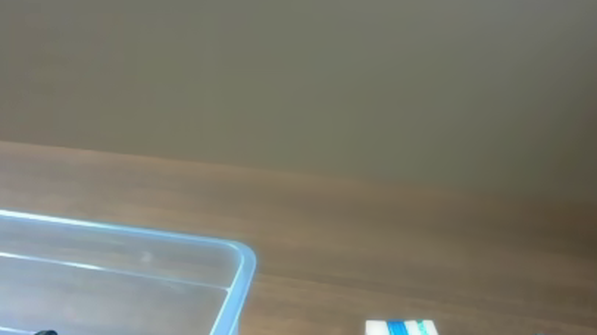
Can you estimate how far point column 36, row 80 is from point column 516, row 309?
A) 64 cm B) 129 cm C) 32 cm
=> A) 64 cm
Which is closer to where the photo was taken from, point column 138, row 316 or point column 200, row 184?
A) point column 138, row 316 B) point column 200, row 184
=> A) point column 138, row 316
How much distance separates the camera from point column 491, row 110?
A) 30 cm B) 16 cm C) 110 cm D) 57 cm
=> D) 57 cm
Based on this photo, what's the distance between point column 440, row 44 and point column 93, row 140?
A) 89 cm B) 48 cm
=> B) 48 cm
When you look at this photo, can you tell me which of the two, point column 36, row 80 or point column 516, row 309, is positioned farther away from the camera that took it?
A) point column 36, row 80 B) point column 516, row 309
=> A) point column 36, row 80
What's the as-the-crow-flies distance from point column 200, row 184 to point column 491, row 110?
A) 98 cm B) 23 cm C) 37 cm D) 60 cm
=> C) 37 cm
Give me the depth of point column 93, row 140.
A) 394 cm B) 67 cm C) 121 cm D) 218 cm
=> B) 67 cm
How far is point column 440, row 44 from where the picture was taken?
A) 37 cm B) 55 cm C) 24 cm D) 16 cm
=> B) 55 cm
